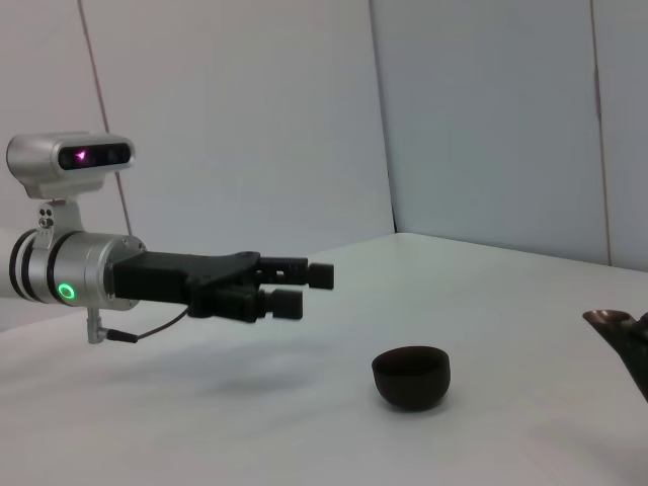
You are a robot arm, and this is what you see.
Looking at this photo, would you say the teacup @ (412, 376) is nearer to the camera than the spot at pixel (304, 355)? Yes
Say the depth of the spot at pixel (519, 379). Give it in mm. 422
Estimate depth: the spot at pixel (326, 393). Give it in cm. 44.0
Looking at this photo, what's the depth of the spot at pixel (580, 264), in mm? 659
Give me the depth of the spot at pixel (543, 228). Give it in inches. 28.0
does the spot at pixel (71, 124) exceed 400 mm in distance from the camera Yes
